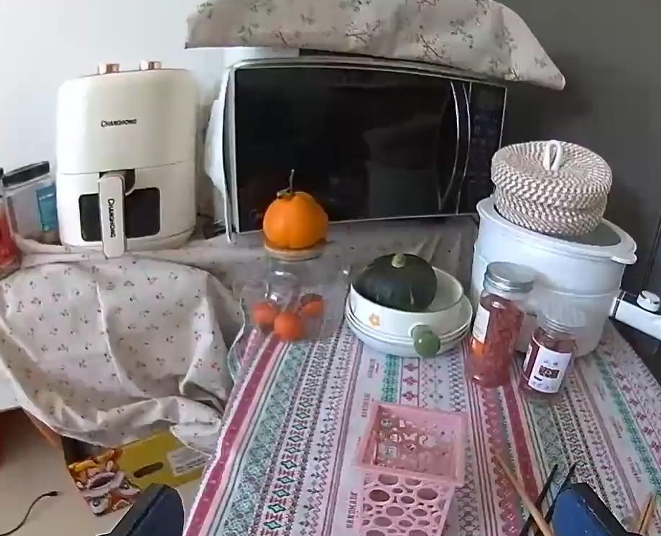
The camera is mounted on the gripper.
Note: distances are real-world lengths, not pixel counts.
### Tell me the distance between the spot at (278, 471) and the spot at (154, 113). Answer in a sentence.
Measured in 3D, the distance from the spot at (278, 471) to the spot at (154, 113) is 525mm.

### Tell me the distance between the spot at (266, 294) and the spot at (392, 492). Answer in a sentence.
Measured in 3D, the distance from the spot at (266, 294) to the spot at (392, 492) is 353mm.

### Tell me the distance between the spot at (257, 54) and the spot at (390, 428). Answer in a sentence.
Measured in 3D, the distance from the spot at (257, 54) to the spot at (390, 428) is 506mm.

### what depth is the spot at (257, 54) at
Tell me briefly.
The camera is separated from the spot at (257, 54) by 558mm.

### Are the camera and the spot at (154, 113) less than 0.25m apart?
Nope

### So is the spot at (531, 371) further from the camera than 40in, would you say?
Nope

